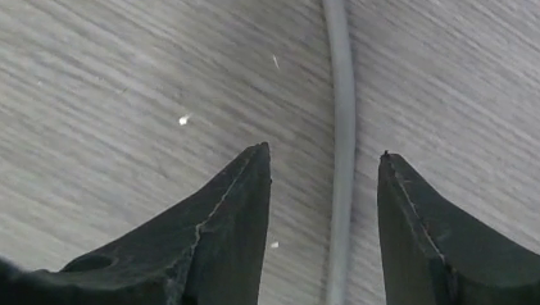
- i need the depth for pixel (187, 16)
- approximately 0.164 m
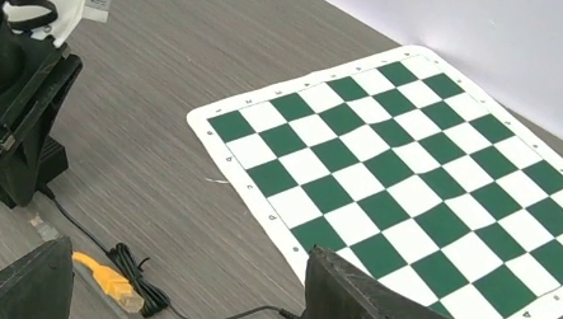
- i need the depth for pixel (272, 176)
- approximately 0.521 m
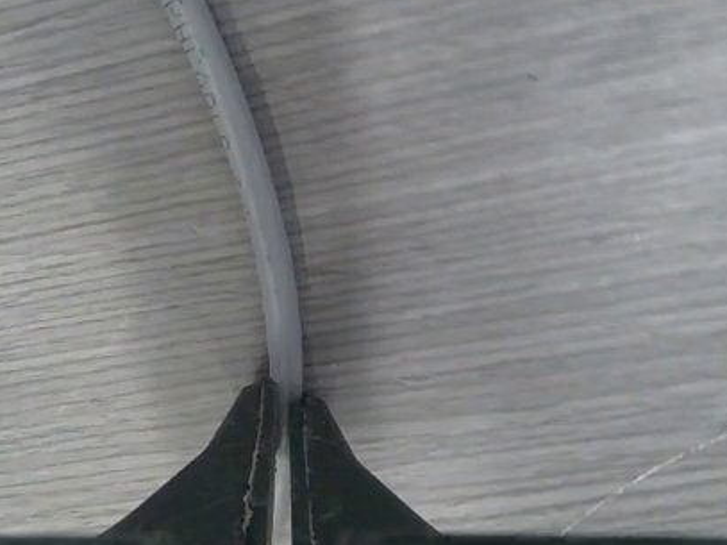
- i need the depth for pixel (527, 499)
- approximately 0.158 m
